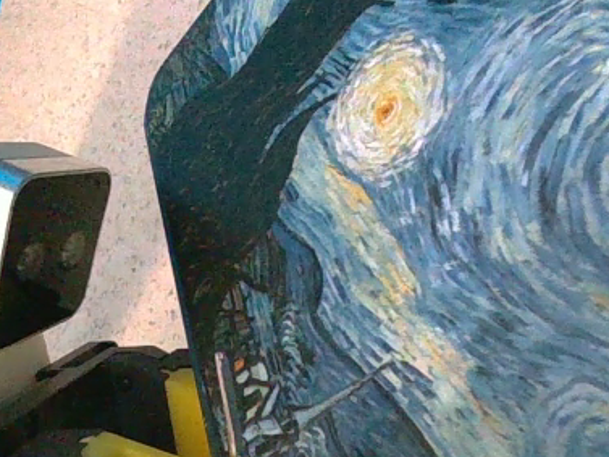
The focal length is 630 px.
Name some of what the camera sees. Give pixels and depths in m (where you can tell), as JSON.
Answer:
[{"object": "tin", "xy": [506, 220], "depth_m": 0.087}, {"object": "key", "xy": [235, 438]}]

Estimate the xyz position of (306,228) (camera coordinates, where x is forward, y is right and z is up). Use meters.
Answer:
(0.102, 0.000, 0.000)

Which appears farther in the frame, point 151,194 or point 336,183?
point 151,194

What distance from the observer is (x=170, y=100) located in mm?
143

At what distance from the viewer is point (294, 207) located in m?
0.10

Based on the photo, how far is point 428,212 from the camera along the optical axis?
0.09 metres

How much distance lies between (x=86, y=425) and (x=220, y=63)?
101 mm

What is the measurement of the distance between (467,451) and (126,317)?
23.2 cm

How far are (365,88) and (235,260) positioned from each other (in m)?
0.04

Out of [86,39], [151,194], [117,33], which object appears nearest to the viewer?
[151,194]

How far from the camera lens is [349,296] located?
10.0 cm

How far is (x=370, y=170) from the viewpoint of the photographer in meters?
0.10

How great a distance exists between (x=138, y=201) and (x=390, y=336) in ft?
0.76

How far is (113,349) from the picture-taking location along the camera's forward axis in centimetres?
18.9

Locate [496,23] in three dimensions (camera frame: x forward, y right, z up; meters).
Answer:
(0.093, 0.026, 0.028)

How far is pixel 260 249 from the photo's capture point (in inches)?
4.31

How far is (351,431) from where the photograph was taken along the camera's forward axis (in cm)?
9.6

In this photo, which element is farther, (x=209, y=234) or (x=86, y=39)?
(x=86, y=39)
